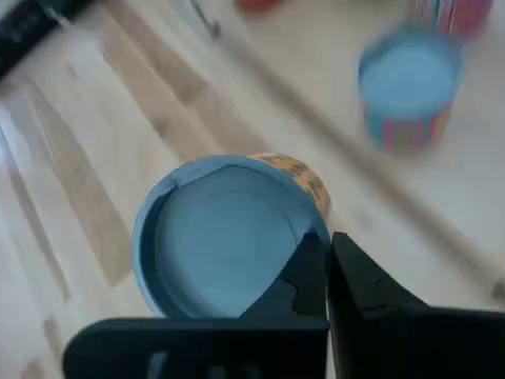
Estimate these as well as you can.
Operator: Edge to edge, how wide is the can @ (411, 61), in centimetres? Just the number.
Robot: 6.0
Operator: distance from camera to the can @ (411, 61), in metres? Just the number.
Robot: 0.226
